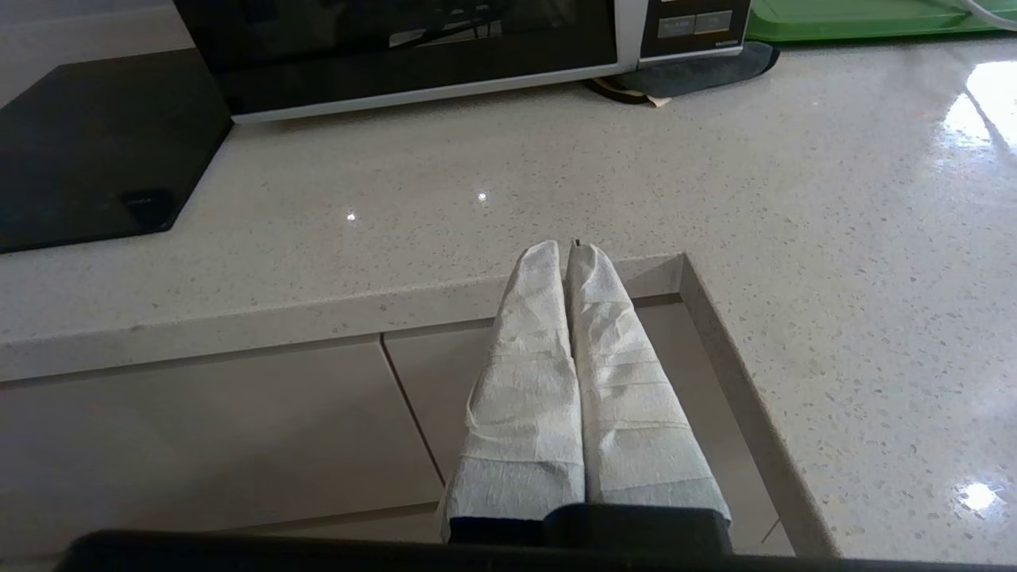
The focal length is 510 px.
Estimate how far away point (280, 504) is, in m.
0.486
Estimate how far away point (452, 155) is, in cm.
45.4
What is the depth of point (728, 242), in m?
0.335
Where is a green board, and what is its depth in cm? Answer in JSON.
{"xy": [817, 25], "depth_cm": 51.2}
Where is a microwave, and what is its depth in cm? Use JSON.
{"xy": [305, 56], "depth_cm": 43.9}
